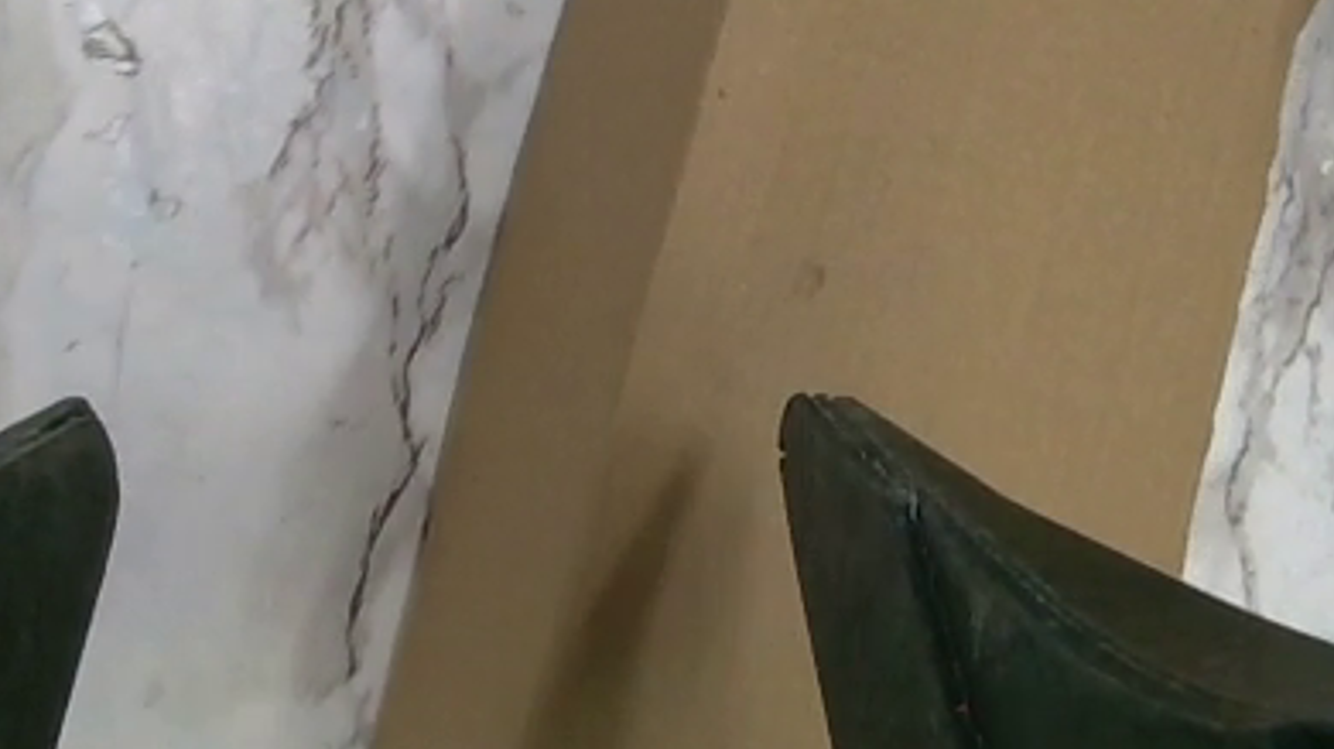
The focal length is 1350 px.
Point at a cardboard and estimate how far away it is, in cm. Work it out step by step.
Position in the image: (914, 90)
Endpoints: (488, 284), (1197, 467)
Size in pixels = sqrt((1197 - 488)**2 + (467 - 284)**2) = 732 px
Physical size ~ 10.5 cm
Distance from the camera = focal length * physical size / size in pixels = 1350 * 10.5 / 732 = 19.4 cm
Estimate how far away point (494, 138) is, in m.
0.218
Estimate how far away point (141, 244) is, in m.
0.202
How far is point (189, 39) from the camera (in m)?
0.205
